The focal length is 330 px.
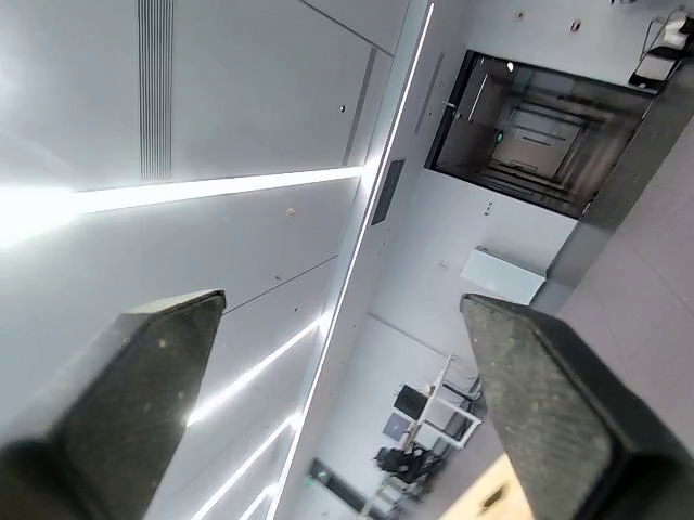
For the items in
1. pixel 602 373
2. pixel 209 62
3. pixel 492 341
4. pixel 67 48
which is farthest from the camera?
pixel 209 62

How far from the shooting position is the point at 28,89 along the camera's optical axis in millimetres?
1063

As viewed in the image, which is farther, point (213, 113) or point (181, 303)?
point (213, 113)

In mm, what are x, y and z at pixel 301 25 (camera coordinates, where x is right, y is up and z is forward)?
(-253, 1417, 1856)

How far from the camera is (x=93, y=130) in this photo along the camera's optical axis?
1271 mm

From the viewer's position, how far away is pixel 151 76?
1.357m

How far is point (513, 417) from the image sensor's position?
78 mm

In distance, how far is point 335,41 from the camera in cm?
213.3

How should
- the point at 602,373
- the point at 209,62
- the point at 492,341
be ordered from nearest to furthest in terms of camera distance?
1. the point at 602,373
2. the point at 492,341
3. the point at 209,62

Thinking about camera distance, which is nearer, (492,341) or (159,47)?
(492,341)

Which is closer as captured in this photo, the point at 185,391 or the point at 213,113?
the point at 185,391

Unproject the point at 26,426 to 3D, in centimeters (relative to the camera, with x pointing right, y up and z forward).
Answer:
(-5.2, -2.5, 5.3)

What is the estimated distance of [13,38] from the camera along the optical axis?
3.193ft

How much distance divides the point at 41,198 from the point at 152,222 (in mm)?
490

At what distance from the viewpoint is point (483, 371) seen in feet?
0.293

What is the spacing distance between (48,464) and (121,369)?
0.060 ft

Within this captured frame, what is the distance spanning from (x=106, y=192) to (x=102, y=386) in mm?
1674

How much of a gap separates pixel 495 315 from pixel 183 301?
0.079m

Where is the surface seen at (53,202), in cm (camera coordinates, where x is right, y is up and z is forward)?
(-109.2, 27.7, 121.8)

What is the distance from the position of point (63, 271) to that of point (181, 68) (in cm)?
101.4

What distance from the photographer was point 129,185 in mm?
1462

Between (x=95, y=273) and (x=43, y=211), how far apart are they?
1.333 feet

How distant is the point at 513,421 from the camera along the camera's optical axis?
0.256ft
